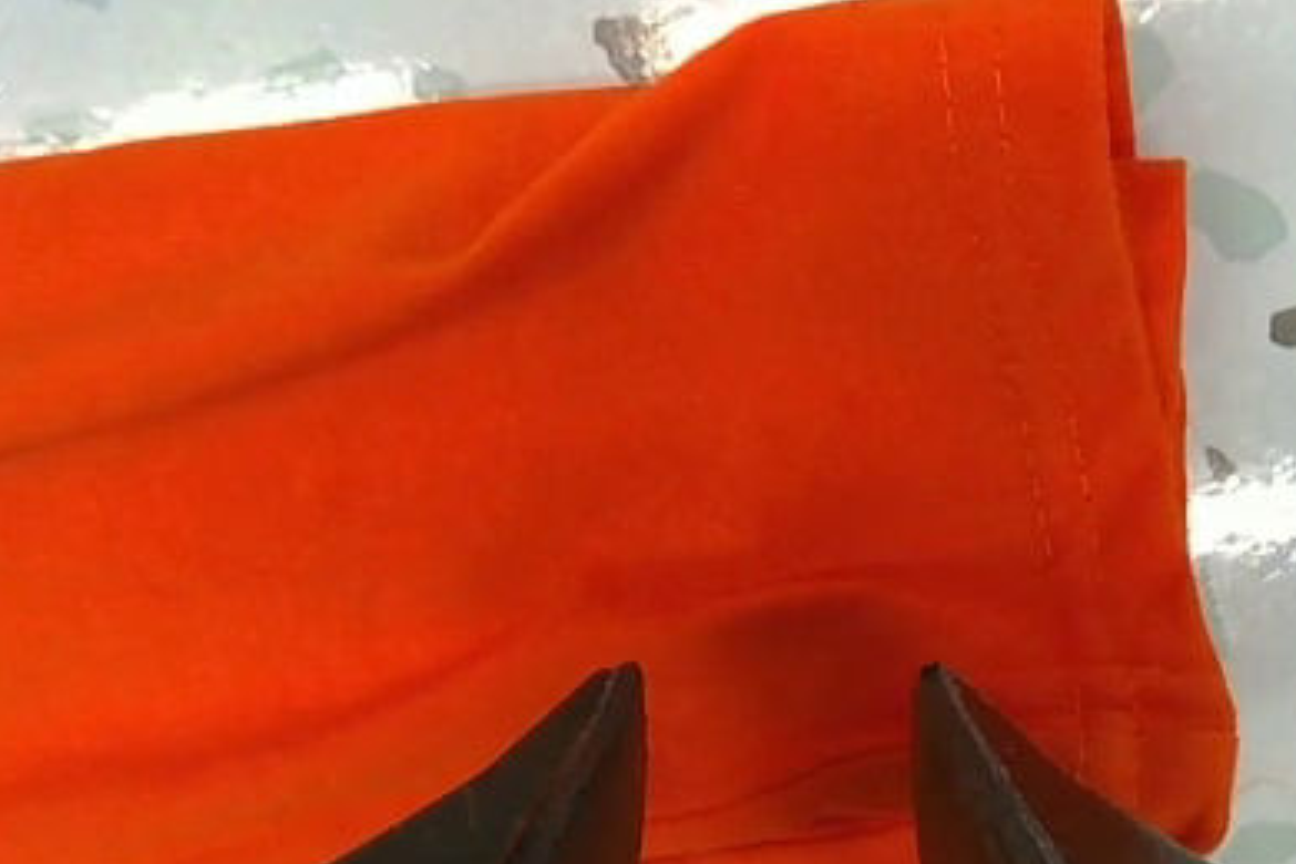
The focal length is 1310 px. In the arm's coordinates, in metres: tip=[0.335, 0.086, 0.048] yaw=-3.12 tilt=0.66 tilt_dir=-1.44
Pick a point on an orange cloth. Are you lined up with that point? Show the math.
Orange cloth: pixel (174, 496)
Going straight down, the gripper lands at: (795, 633)
Gap right in the picture ≈ -0.085 m
Gap up in the picture ≈ 0.017 m
Picture right, in the arm's axes = (cos(yaw), sin(yaw)) = (cos(-3.12), sin(-3.12)) = (-1.000, -0.022)
Picture up, in the arm's axes = (-sin(yaw), cos(yaw)) = (0.022, -1.000)
Move = gap right · picture right + gap up · picture up = -0.085 · (-1.000, -0.022) + 0.017 · (0.022, -1.000) = (0.085, -0.015) m
Target = tip + move = (0.335, 0.086) + (0.085, -0.015) = (0.420, 0.071) m
Distance to move = √(0.085² + (-0.015)²) = 0.086 m
Lined up (within 0.02 m)? 0.086 ≥ 0.02, so no
